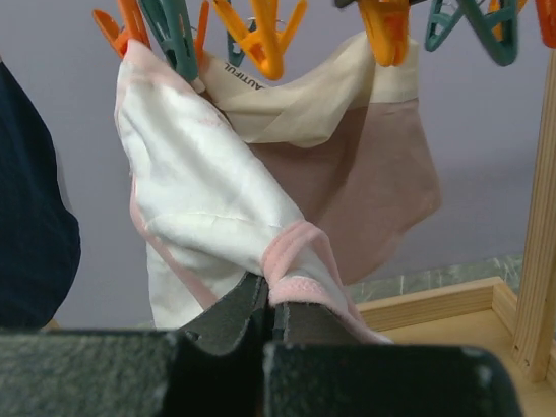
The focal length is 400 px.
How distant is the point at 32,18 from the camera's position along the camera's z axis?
1.686 ft

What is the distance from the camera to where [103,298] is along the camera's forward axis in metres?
0.699

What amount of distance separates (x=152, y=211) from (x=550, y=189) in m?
0.359

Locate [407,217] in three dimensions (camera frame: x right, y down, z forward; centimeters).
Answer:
(11.8, 0.8, 35.8)

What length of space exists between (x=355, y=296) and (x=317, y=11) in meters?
0.432

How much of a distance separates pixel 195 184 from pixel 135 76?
6.9cm

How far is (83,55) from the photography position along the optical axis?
1.748 ft

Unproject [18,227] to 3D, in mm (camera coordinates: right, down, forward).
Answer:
(-210, 15, 328)

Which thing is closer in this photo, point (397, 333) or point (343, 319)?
point (343, 319)

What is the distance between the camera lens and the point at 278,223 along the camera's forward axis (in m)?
0.124

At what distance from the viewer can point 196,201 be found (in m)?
0.145

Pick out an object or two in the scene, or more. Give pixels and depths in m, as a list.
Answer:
- whitish pink-edged fabric underwear (205, 203): 0.143 m

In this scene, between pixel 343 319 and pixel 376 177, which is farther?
pixel 376 177

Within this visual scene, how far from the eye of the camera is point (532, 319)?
42.4 centimetres

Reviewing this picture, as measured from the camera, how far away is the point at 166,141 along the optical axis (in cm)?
16.1

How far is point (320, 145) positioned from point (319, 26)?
24.8 cm

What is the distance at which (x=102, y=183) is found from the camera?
610 mm

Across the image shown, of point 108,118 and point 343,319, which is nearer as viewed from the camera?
point 343,319
